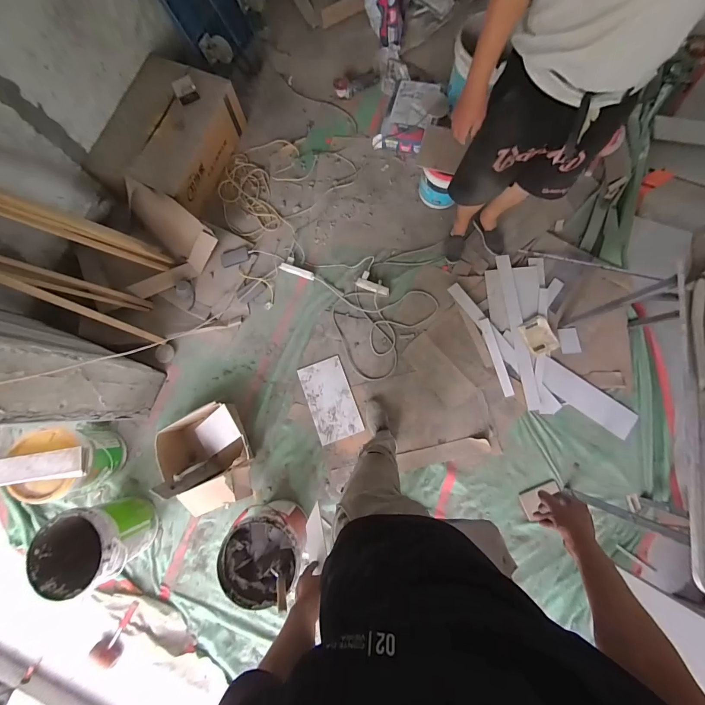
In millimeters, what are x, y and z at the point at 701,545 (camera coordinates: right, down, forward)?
(943, 523, 877)

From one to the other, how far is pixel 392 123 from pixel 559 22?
124.2 cm

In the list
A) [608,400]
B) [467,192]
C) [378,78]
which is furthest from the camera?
[378,78]

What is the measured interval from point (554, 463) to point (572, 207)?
1.37 metres

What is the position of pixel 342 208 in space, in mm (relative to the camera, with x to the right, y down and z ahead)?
(-58, -820, 1848)

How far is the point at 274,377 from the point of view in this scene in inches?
66.98

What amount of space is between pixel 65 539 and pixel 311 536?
1146 mm

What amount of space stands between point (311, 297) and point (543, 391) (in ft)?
4.20

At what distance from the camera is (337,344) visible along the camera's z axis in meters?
1.70

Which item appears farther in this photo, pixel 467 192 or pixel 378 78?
pixel 378 78

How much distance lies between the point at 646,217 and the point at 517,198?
3.117 ft

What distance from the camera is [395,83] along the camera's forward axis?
1.98 m

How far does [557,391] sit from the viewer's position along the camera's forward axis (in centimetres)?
165.7

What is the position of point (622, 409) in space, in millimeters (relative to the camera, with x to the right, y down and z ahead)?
(1368, 290, 1646)

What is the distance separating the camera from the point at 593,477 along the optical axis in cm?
159.2

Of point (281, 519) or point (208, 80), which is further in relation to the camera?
point (208, 80)

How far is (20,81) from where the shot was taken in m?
1.38

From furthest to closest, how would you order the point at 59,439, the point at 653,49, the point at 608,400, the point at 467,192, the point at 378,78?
1. the point at 378,78
2. the point at 608,400
3. the point at 59,439
4. the point at 467,192
5. the point at 653,49

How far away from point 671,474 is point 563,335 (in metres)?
0.83

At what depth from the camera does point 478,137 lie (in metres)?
1.07

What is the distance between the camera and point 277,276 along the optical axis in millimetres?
1777

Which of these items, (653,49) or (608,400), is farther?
(608,400)

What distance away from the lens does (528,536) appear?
1.53 m
